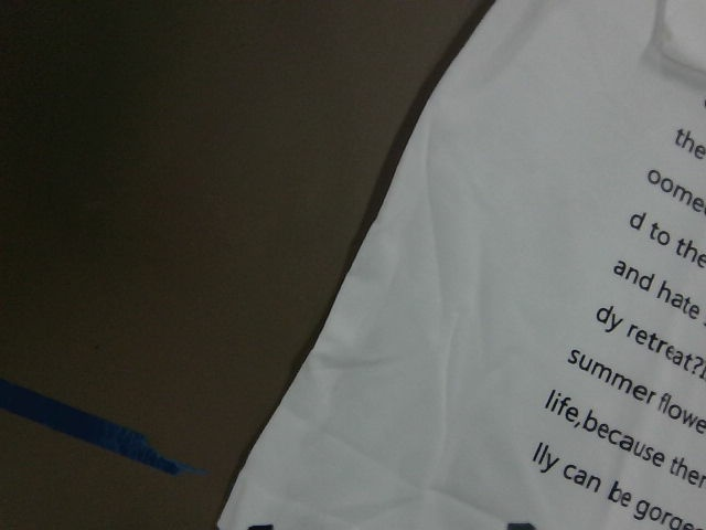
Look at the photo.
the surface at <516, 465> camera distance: 21.6 centimetres
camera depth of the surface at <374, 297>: 20.6 centimetres
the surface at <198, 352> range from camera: 19.5 centimetres
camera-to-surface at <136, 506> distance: 19.1 centimetres
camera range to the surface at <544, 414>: 21.7 centimetres
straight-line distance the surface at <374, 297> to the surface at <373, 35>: 10.5 centimetres
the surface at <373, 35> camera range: 20.6 centimetres
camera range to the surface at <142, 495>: 19.2 centimetres
